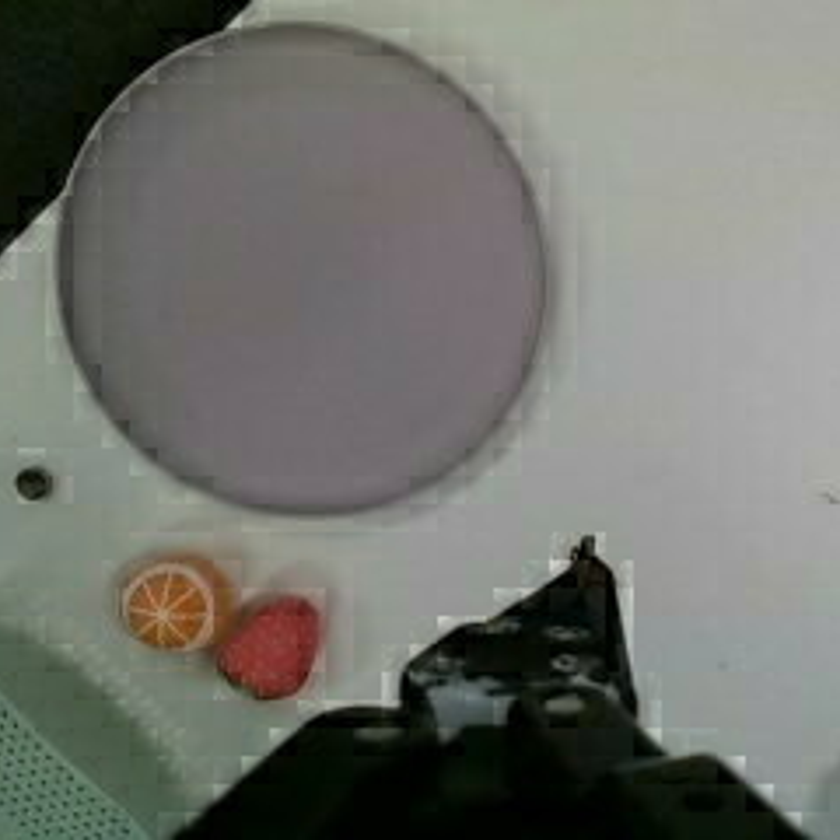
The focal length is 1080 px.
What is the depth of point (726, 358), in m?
0.527
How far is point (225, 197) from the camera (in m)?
0.500
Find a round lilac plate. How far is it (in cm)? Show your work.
Position in the image: (302, 264)
Opposite edges: (61, 267), (544, 267)
Span in the image = 544 - 61 = 483 px
Physical span ≈ 22.2 cm
Distance from the camera = focal length · physical span / span in the image = 1080 · 22.2 / 483 = 49.6 cm
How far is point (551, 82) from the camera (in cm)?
52.8
